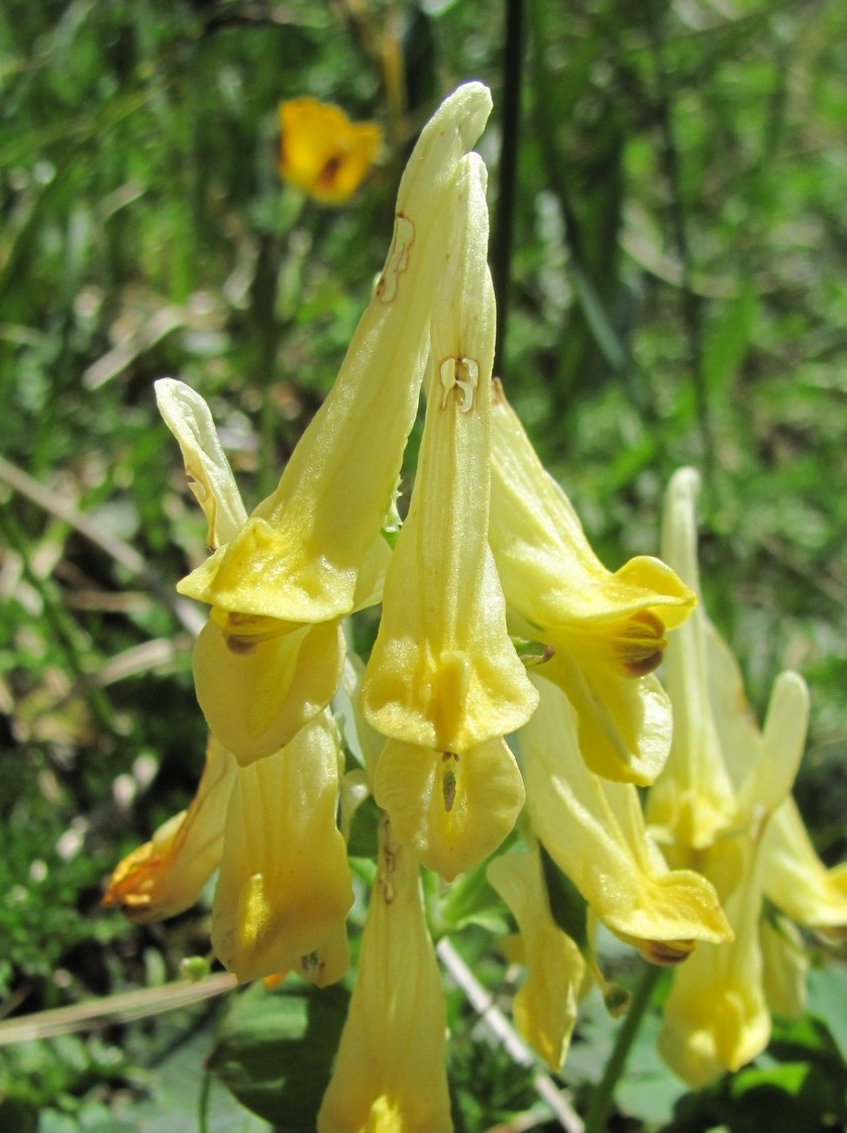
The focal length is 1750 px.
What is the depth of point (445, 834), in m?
0.062
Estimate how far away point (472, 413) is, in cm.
6.5
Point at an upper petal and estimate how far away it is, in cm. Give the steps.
Pixel: (352, 415)
Edges: (276, 614), (485, 89)
Size in pixels = √((485 - 276)² + (614 - 89)²) = 565 px
Real size ≈ 2.1 cm
Distance = focal length · real size / size in pixels = 1750 · 2.1 / 565 = 6.5 cm
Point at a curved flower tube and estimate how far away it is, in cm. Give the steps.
Pixel: (452, 591)
Edges: (441, 869), (469, 155)
Size in pixels = √((469 - 441)² + (869 - 155)²) = 715 px
Real size ≈ 2.6 cm
Distance = focal length · real size / size in pixels = 1750 · 2.6 / 715 = 6.4 cm
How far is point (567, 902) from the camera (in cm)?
7.0
